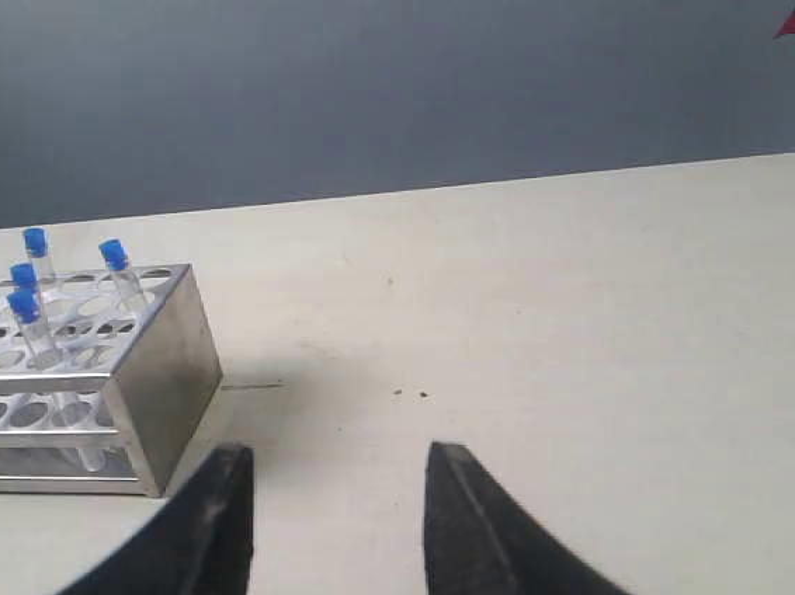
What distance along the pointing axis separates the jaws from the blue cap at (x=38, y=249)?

Around 31.9 cm.

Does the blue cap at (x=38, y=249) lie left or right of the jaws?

Left.

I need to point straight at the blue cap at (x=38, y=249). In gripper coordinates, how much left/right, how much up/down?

18.5 cm to the left / 4.5 cm down.

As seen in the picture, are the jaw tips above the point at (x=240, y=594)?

Yes.

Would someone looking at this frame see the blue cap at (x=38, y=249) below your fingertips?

No.

